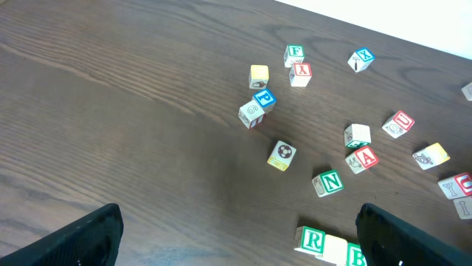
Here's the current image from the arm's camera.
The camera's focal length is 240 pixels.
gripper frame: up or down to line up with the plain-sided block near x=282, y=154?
Down.
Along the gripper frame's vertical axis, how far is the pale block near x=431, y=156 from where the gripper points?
127mm down.
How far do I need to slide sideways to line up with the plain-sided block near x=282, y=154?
67mm right.
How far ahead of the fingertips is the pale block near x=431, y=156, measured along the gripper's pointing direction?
253mm.
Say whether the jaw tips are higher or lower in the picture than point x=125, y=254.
Higher.
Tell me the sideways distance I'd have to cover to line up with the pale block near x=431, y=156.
309mm right.
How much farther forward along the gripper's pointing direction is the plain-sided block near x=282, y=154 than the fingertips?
234mm.
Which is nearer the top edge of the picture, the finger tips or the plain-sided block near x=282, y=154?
The plain-sided block near x=282, y=154.
